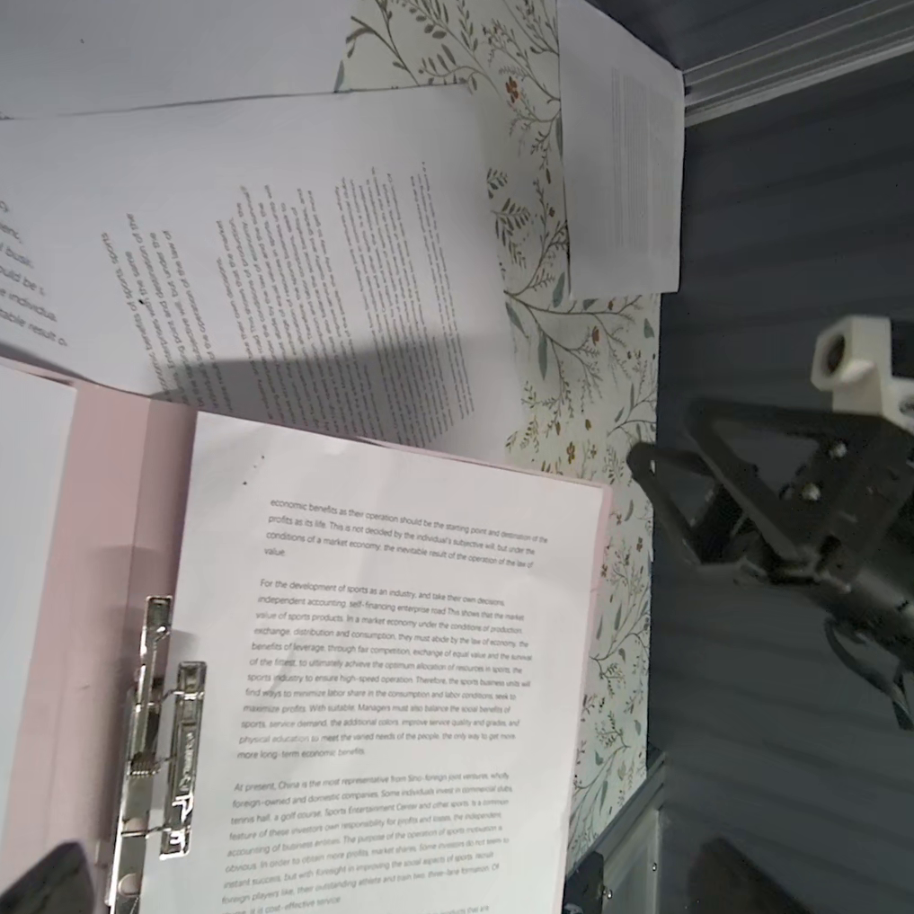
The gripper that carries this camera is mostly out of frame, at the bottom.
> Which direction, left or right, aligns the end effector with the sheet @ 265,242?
left
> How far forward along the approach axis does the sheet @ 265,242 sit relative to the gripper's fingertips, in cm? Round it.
24
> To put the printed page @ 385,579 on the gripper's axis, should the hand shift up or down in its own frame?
down
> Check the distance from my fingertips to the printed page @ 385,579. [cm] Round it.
19
